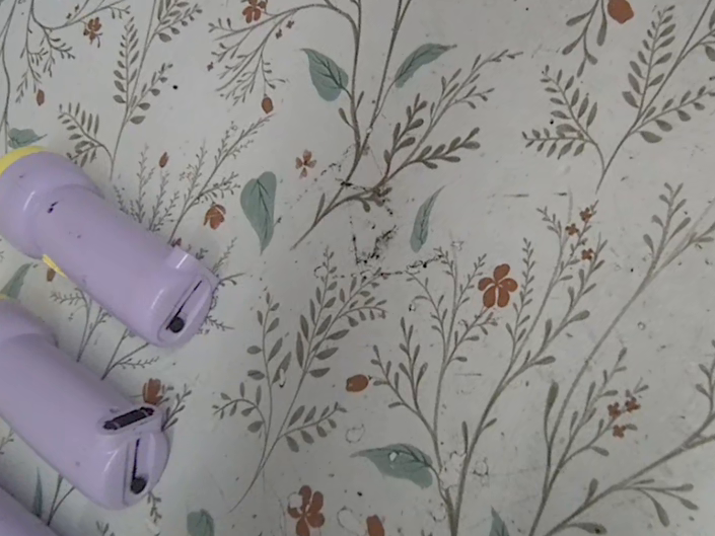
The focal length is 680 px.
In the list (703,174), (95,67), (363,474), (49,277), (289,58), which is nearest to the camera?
(703,174)

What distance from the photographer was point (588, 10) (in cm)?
24.4

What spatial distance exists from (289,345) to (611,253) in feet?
0.426

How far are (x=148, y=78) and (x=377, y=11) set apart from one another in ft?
0.438

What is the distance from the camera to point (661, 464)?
0.646ft

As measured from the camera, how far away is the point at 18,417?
0.296m

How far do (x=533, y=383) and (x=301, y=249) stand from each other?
112mm

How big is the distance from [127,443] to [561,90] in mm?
207

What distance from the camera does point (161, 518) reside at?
0.289 meters

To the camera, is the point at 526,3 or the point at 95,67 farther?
the point at 95,67

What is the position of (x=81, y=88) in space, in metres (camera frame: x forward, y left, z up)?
(0.389, 0.149, 0.091)

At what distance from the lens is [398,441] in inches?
9.57

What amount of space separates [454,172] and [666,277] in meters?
0.086

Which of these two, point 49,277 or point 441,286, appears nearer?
point 441,286

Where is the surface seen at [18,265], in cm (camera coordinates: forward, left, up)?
(37.8, 17.8, 0.0)

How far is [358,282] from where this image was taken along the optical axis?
10.55 inches

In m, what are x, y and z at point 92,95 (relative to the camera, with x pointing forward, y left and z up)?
(0.382, 0.140, 0.086)

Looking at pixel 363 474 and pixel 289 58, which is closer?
pixel 363 474

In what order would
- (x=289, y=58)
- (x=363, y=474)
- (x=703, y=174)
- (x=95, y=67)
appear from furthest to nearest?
(x=95, y=67) > (x=289, y=58) > (x=363, y=474) > (x=703, y=174)

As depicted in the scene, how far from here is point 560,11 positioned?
0.250m

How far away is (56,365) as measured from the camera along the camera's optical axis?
30.1 centimetres

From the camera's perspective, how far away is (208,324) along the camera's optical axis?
0.301m

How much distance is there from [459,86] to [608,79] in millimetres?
57
